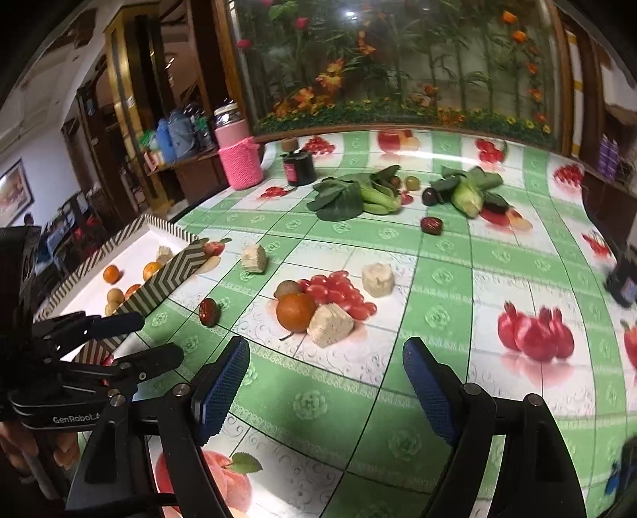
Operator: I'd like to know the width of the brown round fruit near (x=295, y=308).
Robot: Around 2.7 centimetres
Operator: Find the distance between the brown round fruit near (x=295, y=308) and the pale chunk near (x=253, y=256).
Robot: Around 9.0 centimetres
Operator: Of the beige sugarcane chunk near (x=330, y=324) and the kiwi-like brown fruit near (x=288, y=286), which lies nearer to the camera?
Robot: The beige sugarcane chunk
